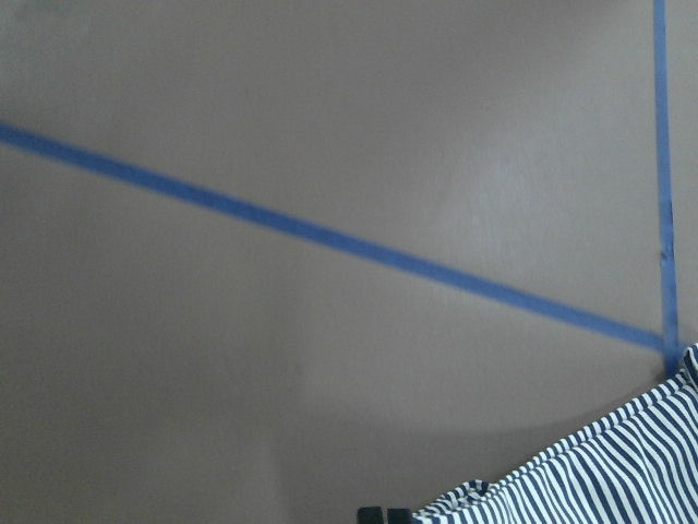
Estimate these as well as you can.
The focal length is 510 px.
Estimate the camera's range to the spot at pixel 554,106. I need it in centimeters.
33.3
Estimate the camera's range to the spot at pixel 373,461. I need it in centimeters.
23.0
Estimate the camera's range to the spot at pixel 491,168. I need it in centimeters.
30.4
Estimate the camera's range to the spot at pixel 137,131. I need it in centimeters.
26.3
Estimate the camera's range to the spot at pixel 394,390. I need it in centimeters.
24.4
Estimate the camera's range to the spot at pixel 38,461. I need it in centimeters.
20.4
